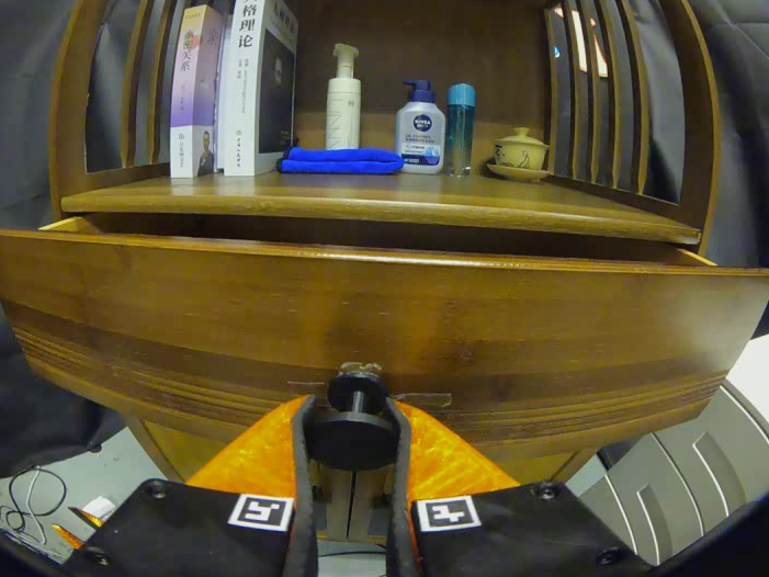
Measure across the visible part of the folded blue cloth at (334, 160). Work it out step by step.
True span ≈ 13.2 cm
Endpoints: (281, 160), (403, 162)
Span in the image = √((403 - 281)² + (162 - 160)²) = 122 px
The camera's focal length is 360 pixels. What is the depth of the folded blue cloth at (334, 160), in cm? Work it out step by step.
Distance from the camera = focal length · true span / span in the image = 360 · 13.2 / 122 = 39.0 cm
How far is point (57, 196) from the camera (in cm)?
21.9
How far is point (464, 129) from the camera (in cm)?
41.0
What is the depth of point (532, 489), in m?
0.063
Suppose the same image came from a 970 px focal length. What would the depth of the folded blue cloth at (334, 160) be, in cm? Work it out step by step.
Distance from the camera = focal length · true span / span in the image = 970 · 13.2 / 122 = 105.0 cm
